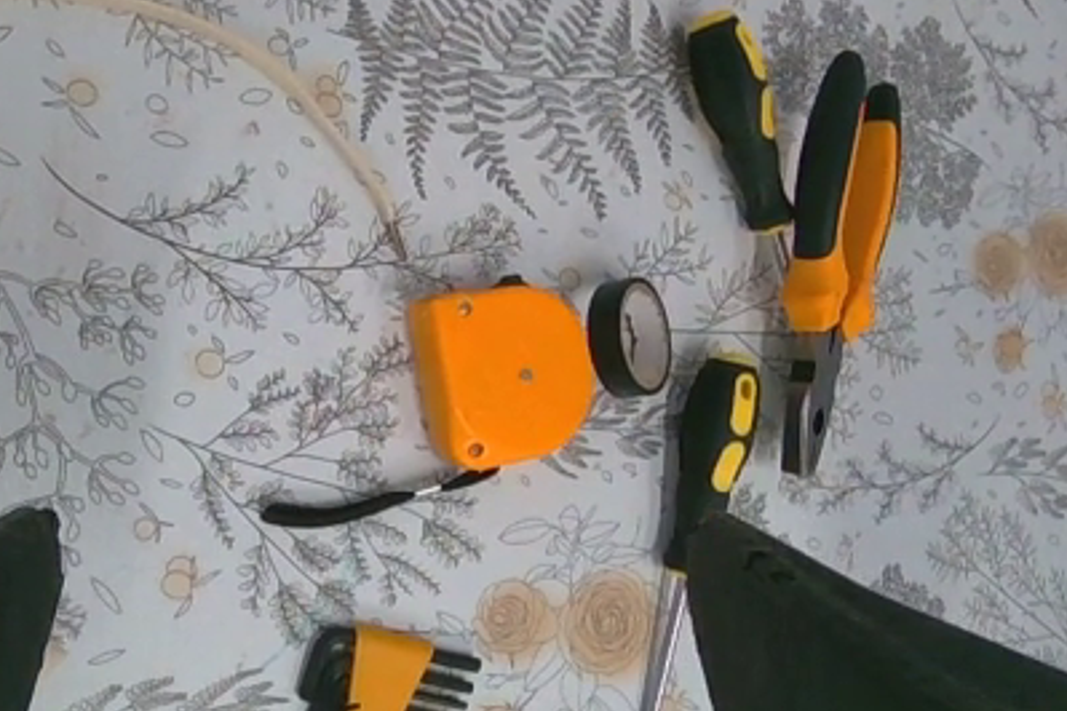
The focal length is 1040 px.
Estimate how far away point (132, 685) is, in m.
0.317
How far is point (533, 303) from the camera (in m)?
0.345
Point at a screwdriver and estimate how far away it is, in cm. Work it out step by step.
Pixel: (728, 76)
Endpoints: (708, 15), (788, 253)
Span in the image = √((788 - 708)² + (253 - 15)²) = 251 px
Physical span ≈ 9.7 cm
Distance = focal length × physical span / span in the image = 1040 × 9.7 / 251 = 40.2 cm
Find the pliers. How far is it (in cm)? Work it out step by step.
Pixel: (849, 159)
Endpoints: (808, 473), (863, 63)
Span in the image = √((863 - 808)² + (473 - 63)²) = 414 px
Physical span ≈ 15.7 cm
Distance = focal length × physical span / span in the image = 1040 × 15.7 / 414 = 39.4 cm
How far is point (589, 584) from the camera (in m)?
0.380
